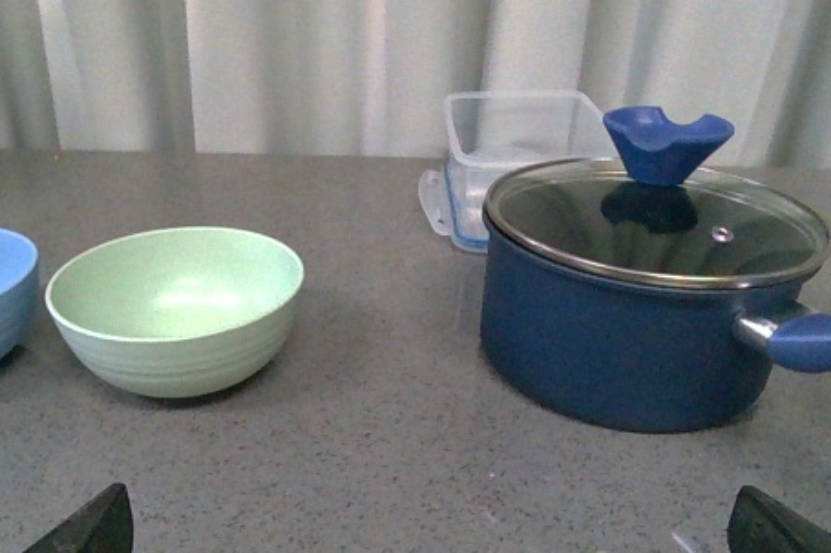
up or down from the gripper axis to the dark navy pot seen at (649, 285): down
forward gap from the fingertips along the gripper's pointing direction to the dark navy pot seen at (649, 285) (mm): 214
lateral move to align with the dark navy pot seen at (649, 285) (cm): right: 12
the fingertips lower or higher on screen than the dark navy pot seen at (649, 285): lower
